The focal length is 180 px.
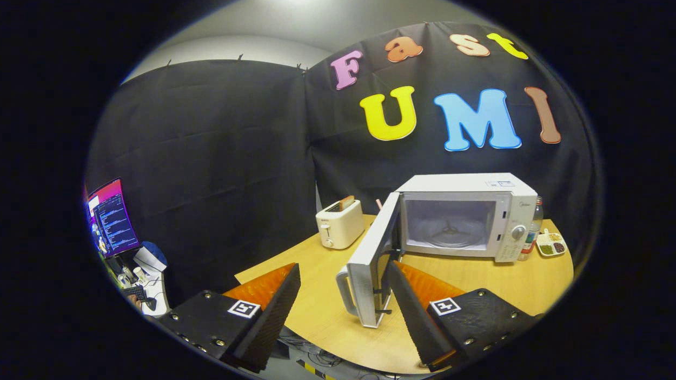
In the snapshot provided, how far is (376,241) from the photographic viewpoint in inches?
9.28

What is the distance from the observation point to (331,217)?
60.5cm

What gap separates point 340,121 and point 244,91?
66.1cm

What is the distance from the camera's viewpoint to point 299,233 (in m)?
1.104

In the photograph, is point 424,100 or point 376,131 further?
point 376,131

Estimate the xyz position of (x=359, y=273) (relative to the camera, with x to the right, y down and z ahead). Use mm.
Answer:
(26, 117, 194)

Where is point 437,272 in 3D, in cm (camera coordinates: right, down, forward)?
(26.9, 25.5, 37.4)

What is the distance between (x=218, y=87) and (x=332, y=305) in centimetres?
128.9

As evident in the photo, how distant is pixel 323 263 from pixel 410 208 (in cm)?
35.4

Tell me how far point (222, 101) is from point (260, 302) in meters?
1.114

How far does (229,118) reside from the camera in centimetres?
77.9

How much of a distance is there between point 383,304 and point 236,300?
0.308m

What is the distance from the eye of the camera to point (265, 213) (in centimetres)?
95.6

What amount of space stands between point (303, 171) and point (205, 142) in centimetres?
64.6

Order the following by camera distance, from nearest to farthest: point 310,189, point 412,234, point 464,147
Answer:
point 412,234
point 464,147
point 310,189

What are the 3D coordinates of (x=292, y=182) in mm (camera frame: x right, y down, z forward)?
(-281, -51, 1077)

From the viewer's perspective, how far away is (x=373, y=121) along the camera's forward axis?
0.863m

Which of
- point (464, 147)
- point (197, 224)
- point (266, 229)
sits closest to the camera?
point (464, 147)

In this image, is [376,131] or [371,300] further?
[376,131]

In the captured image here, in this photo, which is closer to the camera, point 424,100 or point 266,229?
point 424,100

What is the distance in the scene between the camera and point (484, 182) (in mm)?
389

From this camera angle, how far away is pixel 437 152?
0.687 meters

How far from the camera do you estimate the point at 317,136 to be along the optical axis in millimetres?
1126
